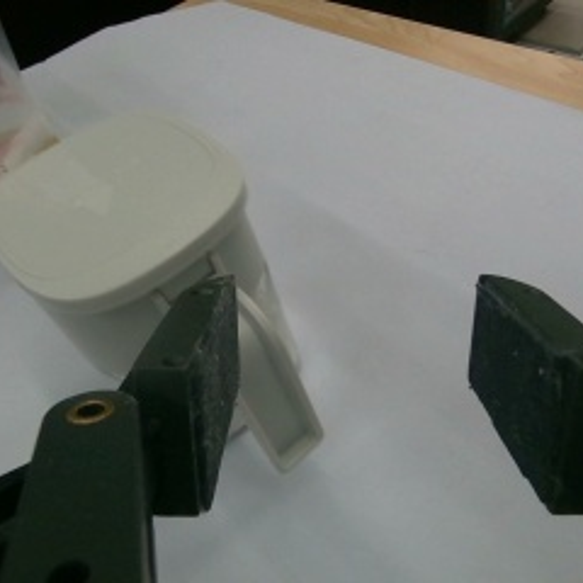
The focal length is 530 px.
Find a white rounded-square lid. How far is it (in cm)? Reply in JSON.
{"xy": [110, 212], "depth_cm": 16.9}
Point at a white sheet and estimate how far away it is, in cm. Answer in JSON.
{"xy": [431, 180], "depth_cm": 31.5}
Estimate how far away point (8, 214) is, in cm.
17.8
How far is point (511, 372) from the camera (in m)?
0.086
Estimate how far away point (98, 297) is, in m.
0.147
